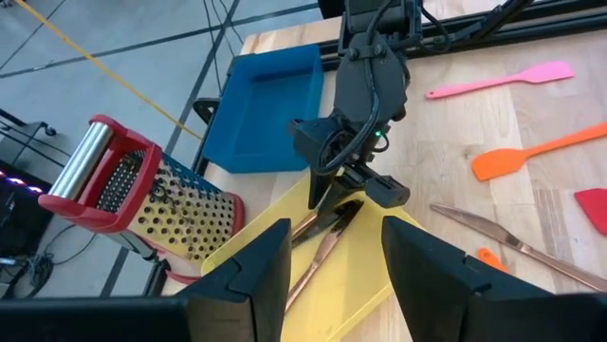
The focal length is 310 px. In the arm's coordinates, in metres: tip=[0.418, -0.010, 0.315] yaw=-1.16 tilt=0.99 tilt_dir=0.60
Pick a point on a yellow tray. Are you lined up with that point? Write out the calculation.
Yellow tray: pixel (348, 288)
Where the gripper would land if it went straight down: (393, 341)
Error right in the picture ≈ -0.048 m
Error up in the picture ≈ 0.065 m
Picture right, in the arm's axes = (cos(yaw), sin(yaw)) = (cos(-1.16), sin(-1.16)) = (0.399, -0.917)
Picture up, in the arm's axes = (-sin(yaw), cos(yaw)) = (0.917, 0.399)
Move = error right × picture right + error up × picture up = -0.048 × (0.399, -0.917) + 0.065 × (0.917, 0.399) = (0.040, 0.070) m
New position = tip + move = (0.418, -0.010) + (0.040, 0.070) = (0.458, 0.060) m
Length of the move = √(0.040² + 0.070²) = 0.081 m
Lined up (within 0.02 m)? 0.081 ≥ 0.02, so no
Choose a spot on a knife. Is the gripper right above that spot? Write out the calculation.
Knife: pixel (470, 219)
Where the gripper would land if it went straight down: (393, 341)
Error right in the picture ≈ 0.122 m
Error up in the picture ≈ 0.135 m
Picture right, in the arm's axes = (cos(yaw), sin(yaw)) = (cos(-1.16), sin(-1.16)) = (0.399, -0.917)
Picture up, in the arm's axes = (-sin(yaw), cos(yaw)) = (0.917, 0.399)
Move = error right × picture right + error up × picture up = 0.122 × (0.399, -0.917) + 0.135 × (0.917, 0.399) = (0.172, -0.058) m
New position = tip + move = (0.418, -0.010) + (0.172, -0.058) = (0.590, -0.068) m
Length of the move = √(0.172² + (-0.058)²) = 0.182 m
Lined up (within 0.02 m)? 0.182 ≥ 0.02, so no
